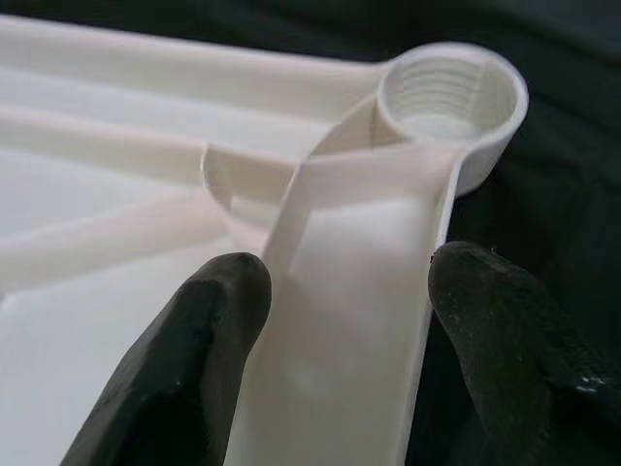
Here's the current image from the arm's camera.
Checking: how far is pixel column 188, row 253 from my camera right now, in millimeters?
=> 162
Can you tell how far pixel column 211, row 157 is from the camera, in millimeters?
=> 172
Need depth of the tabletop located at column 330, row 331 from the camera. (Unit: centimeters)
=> 13.8
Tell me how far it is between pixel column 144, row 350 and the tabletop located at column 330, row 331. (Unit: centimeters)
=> 8.4
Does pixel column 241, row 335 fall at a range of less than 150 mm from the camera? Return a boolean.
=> true
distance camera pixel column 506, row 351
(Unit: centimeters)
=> 6.6
